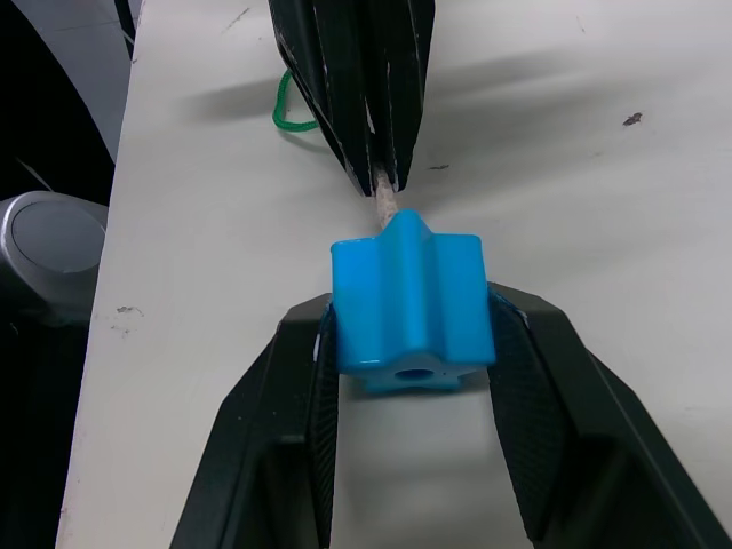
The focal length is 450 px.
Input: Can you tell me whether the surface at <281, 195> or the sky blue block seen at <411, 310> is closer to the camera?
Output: The sky blue block seen at <411, 310>.
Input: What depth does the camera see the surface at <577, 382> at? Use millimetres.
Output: About 62mm.
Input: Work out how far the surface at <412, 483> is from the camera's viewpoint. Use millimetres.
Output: About 84mm.
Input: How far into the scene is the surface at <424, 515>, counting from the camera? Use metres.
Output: About 0.08m.
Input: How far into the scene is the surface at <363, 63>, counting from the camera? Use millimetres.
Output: About 97mm.
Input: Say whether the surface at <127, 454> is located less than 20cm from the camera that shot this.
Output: Yes.
